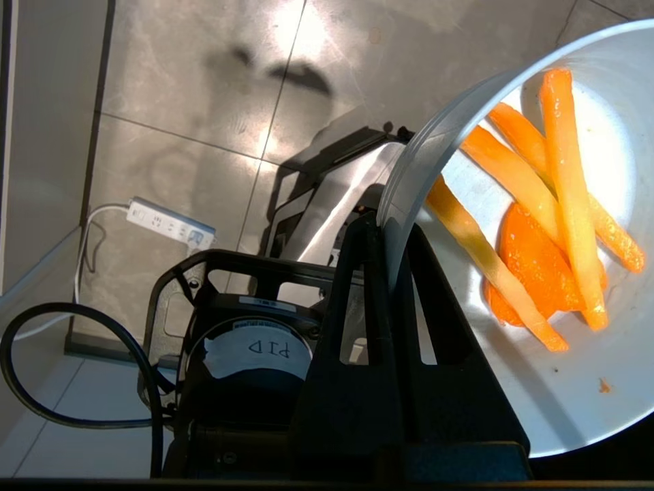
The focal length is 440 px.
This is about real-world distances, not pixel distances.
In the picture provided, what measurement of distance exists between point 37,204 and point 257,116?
496 mm

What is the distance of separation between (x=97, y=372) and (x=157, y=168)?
546mm

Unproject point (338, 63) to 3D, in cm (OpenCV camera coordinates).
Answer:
(2.9, -42.1, 103.1)

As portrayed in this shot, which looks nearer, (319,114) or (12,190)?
(12,190)

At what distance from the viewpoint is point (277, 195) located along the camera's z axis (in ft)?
3.77

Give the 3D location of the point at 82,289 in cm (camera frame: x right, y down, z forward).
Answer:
(-65.0, 11.7, 120.6)

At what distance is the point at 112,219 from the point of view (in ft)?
3.72

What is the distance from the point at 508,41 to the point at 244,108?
647 millimetres

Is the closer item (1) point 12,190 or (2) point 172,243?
(1) point 12,190

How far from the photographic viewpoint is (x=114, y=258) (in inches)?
46.36

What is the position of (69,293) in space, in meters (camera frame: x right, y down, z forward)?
(-0.608, 0.113, 1.069)

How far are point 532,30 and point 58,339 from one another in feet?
4.45

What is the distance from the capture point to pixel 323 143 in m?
1.11

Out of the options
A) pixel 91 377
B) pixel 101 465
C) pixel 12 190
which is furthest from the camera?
pixel 91 377

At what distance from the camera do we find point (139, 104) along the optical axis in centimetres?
102.8

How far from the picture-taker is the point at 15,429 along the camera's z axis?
93.0 cm

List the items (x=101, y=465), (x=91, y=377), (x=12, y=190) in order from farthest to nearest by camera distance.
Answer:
(x=91, y=377) → (x=101, y=465) → (x=12, y=190)

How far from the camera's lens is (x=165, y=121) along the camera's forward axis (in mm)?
1048

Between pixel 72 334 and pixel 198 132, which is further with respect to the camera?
pixel 72 334

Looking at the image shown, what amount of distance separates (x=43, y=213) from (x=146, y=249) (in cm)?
36.2

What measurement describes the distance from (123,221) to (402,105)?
2.477ft

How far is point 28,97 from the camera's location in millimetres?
656

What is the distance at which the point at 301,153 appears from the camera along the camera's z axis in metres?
1.11
